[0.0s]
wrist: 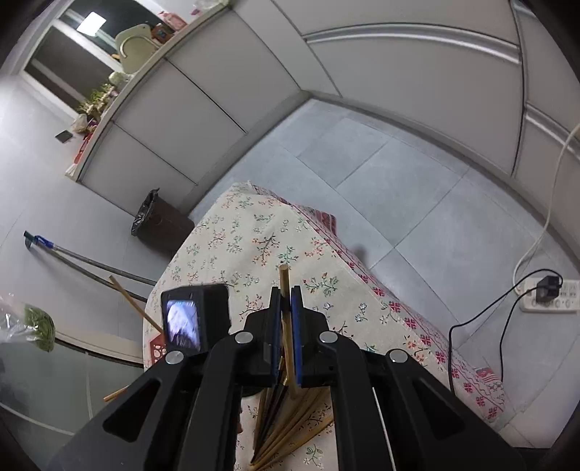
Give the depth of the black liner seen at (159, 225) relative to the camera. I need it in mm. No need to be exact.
992 mm
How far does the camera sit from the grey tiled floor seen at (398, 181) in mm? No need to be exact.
588 mm
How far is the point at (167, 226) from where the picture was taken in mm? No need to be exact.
1030 mm
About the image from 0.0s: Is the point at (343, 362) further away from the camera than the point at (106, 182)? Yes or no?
no
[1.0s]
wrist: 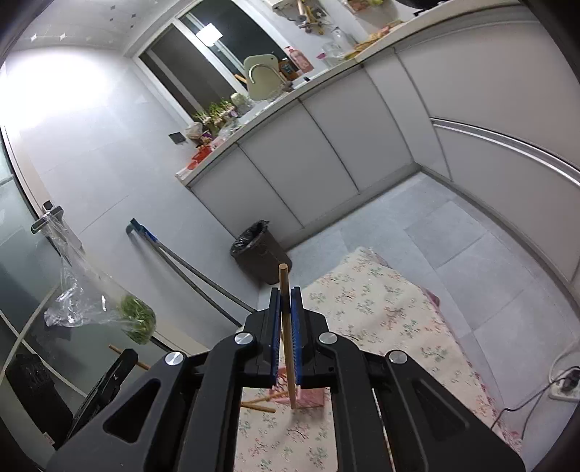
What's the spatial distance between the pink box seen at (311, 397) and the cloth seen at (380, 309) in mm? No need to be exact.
242 mm
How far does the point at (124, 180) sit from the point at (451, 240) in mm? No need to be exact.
1436 mm
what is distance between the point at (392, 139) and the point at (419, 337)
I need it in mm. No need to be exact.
1103 mm
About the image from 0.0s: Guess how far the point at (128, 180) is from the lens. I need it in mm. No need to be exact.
977 mm
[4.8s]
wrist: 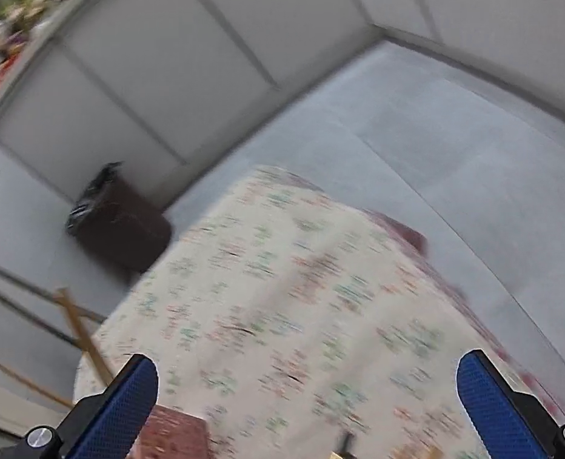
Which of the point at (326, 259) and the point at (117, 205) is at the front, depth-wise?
the point at (326, 259)
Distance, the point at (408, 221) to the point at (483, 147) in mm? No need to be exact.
235 mm
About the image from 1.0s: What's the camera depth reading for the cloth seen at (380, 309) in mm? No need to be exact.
450 mm
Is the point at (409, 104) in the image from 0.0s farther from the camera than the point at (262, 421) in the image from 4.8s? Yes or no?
yes
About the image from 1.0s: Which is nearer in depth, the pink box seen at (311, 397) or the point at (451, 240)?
the pink box seen at (311, 397)
